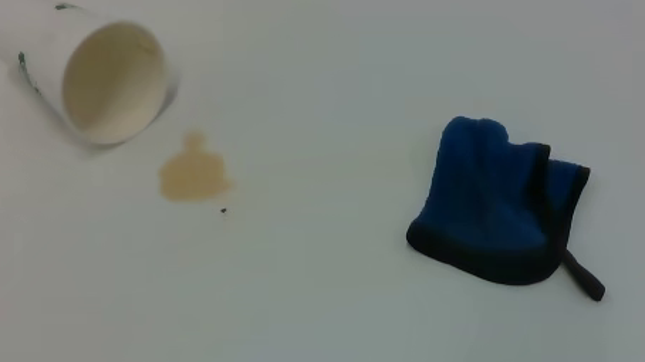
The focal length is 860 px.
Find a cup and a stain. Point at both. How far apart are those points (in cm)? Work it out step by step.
Cup: at (98, 70), depth: about 62.5 cm
Stain: at (193, 176), depth: about 61.9 cm
Offset across the image: about 10.3 cm
Depth offset = 62.5 - 61.9 = 0.6 cm
Total distance = sqrt(offset across the image^2 + depth offset^2) = sqrt(10.3^2 + 0.6^2) = 10.3 cm
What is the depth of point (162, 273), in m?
0.575
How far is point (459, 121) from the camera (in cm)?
60.9
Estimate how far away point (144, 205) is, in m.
0.607
